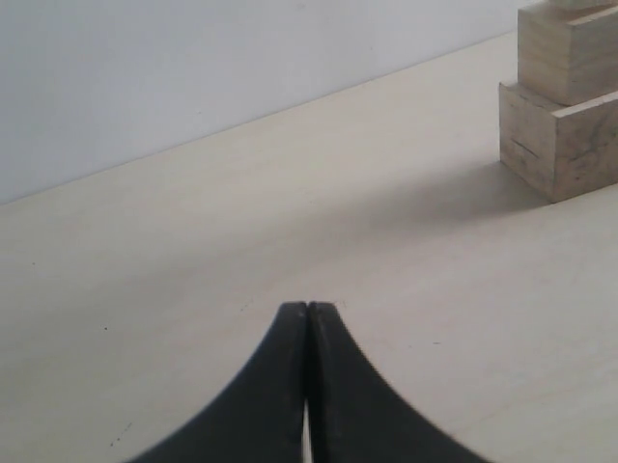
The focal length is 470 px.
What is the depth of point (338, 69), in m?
0.656
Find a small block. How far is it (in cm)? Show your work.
Pixel: (558, 147)
Opposite edges: (559, 104), (559, 201)
Apparent span = 201 - 104 = 97 px
Physical span ≈ 7.8 cm
Depth = focal length × physical span / apparent span = 470 × 7.8 / 97 = 37.8 cm
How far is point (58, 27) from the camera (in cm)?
54.8
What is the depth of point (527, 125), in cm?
38.6
